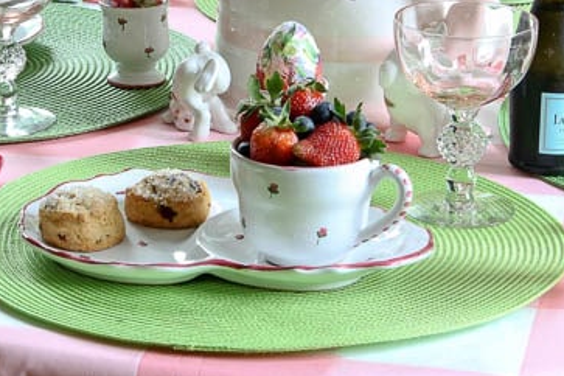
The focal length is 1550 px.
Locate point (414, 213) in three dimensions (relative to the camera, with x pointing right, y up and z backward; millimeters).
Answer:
(119, -23, -1402)

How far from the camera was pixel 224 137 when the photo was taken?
5.32ft

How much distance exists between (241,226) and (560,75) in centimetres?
36

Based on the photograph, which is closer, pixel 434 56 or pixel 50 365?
pixel 50 365

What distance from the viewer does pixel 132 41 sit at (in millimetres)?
1764

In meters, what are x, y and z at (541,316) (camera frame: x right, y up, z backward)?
(0.20, -0.10, -1.20)

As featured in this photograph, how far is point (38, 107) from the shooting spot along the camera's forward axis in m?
1.70

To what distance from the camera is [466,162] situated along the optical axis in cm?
139

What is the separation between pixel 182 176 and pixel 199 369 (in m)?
0.28

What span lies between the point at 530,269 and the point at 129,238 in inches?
13.3

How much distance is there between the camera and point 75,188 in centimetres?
133

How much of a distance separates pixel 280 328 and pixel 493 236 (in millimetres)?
272

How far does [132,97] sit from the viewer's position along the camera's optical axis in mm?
1741

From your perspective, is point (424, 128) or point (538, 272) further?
point (424, 128)

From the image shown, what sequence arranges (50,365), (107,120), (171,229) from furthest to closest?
1. (107,120)
2. (171,229)
3. (50,365)

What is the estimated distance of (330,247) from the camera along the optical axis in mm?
1245

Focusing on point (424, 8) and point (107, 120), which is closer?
point (424, 8)

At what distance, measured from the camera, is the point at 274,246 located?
1.24 metres

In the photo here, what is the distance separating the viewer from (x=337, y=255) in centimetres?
126

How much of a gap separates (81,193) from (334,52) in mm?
375

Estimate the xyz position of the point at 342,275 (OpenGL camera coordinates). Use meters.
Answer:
(0.05, -0.07, -1.23)

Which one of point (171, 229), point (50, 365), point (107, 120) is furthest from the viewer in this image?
point (107, 120)

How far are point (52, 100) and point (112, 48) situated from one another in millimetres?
95
